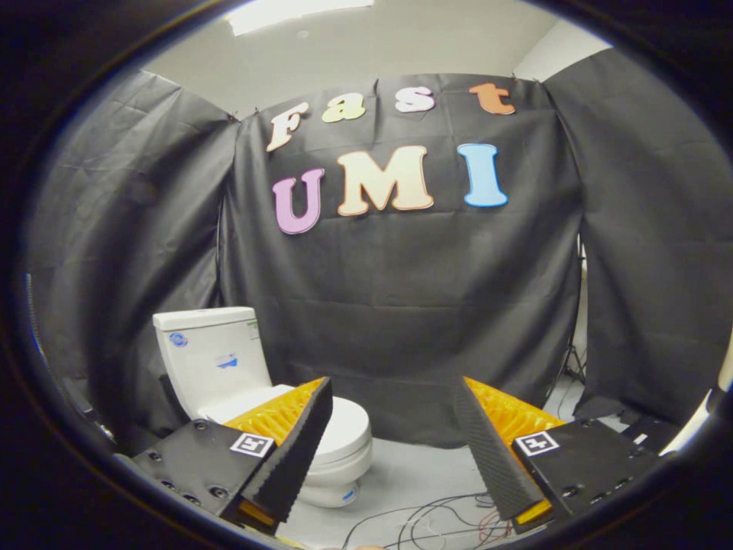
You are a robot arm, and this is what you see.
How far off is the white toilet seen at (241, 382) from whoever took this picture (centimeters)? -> 65.9 cm
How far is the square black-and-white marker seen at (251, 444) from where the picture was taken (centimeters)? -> 6.1 cm
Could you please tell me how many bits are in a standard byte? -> Eight bits.
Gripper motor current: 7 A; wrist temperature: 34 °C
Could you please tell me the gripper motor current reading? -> The gripper motor current is 7 A.
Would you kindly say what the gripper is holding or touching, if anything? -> The gripper doesn't appear to be holding anything, as its jaws are open and the space between them is empty.
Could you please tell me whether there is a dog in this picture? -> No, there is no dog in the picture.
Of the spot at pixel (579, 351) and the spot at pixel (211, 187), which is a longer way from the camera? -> The spot at pixel (211, 187)
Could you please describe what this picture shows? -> A fisheye view shows an open gripper with black and orange fingers in front of a white toilet, with black cloth hung behind it and colourful letters spelling "Fast UMI".
